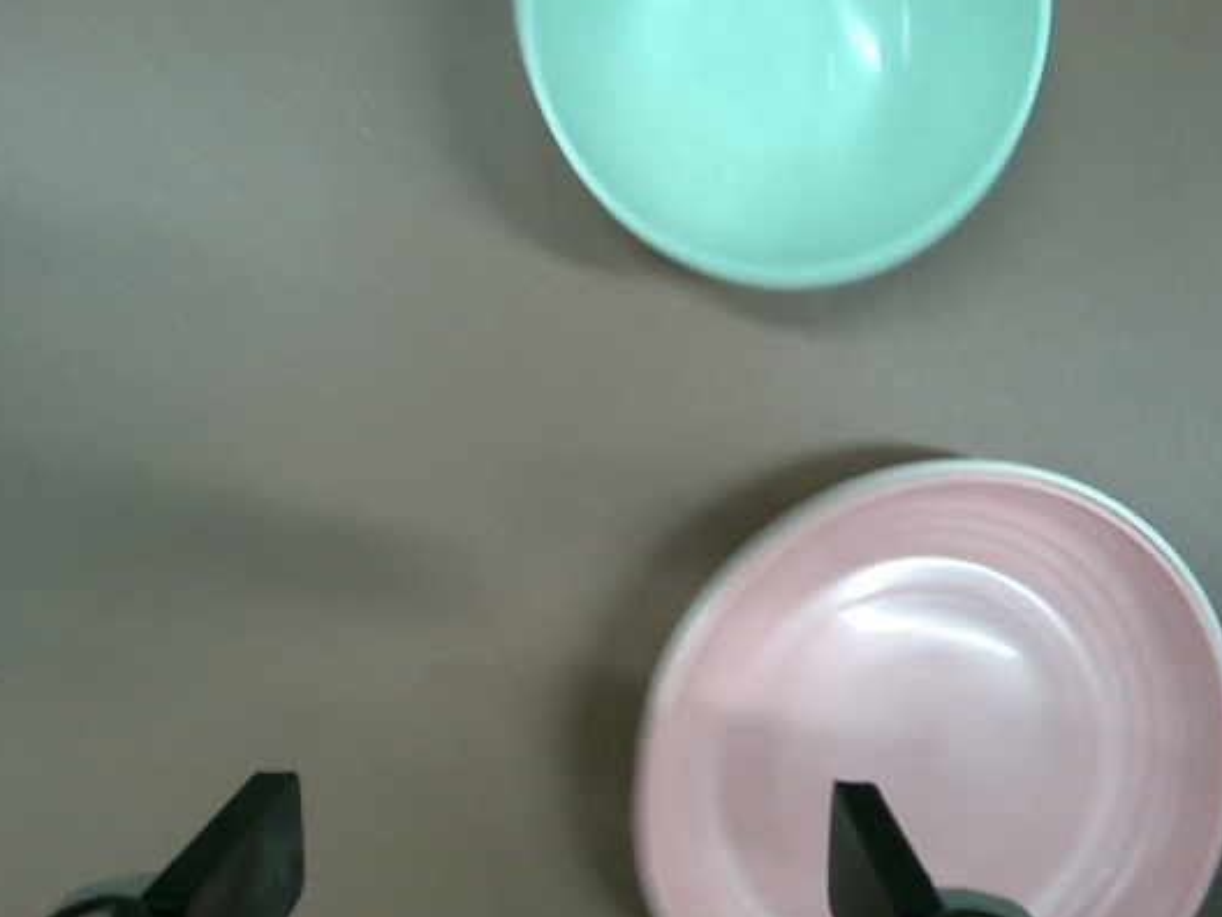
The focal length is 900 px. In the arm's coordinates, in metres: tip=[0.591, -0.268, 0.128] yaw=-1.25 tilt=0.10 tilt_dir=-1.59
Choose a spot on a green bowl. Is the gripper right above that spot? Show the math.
Green bowl: at (783, 86)
Spot straight below the gripper: (553, 634)
Offset right in the image ≈ 0.072 m
Offset up in the image ≈ 0.167 m
Image right, in the arm's axes = (cos(yaw), sin(yaw)) = (cos(-1.25), sin(-1.25)) = (0.315, -0.949)
Image up, in the arm's axes = (-sin(yaw), cos(yaw)) = (0.949, 0.315)
Move = offset right * image right + offset up * image up = 0.072 * (0.315, -0.949) + 0.167 * (0.949, 0.315) = (0.181, -0.016) m
Goal = tip + move = (0.591, -0.268) + (0.181, -0.016) = (0.772, -0.284) m
Length of the move = sqrt(0.181^2 + (-0.016)^2) = 0.182 m
Lined up (within 0.02 m)? 0.182 >= 0.02, so no
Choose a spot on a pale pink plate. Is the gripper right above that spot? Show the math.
Pale pink plate: at (963, 758)
Spot straight below the gripper: (553, 634)
Offset right in the image ≈ 0.132 m
Offset up in the image ≈ -0.044 m
Image right, in the arm's axes = (cos(yaw), sin(yaw)) = (cos(-1.25), sin(-1.25)) = (0.315, -0.949)
Image up, in the arm's axes = (-sin(yaw), cos(yaw)) = (0.949, 0.315)
Move = offset right * image right + offset up * image up = 0.132 * (0.315, -0.949) + (-0.044) * (0.949, 0.315) = (0.000, -0.139) m
Goal = tip + move = (0.591, -0.268) + (0.000, -0.139) = (0.591, -0.407) m
Length of the move = sqrt(0.000^2 + (-0.139)^2) = 0.139 m
Lined up (within 0.02 m)? 0.139 >= 0.02, so no
